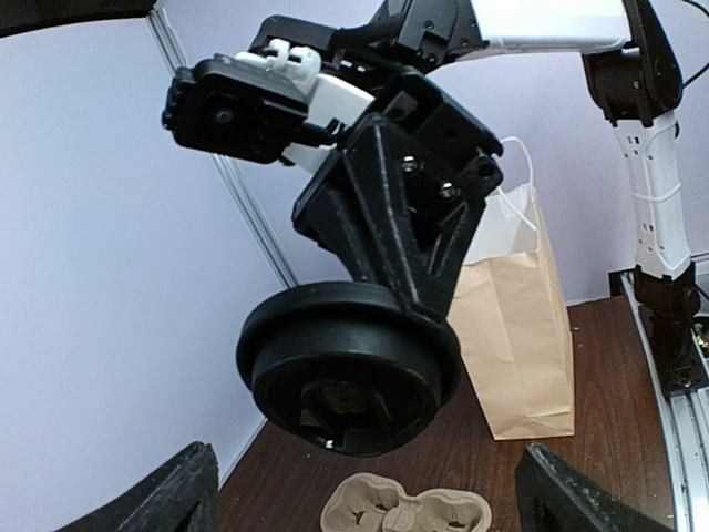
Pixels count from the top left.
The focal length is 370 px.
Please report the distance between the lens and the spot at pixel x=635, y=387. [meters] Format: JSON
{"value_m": 0.402}
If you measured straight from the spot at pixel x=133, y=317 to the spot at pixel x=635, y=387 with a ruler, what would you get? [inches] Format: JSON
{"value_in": 31.6}
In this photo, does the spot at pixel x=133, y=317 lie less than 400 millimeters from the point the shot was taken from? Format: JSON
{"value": false}
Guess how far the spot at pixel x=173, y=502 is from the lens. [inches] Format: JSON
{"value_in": 2.7}
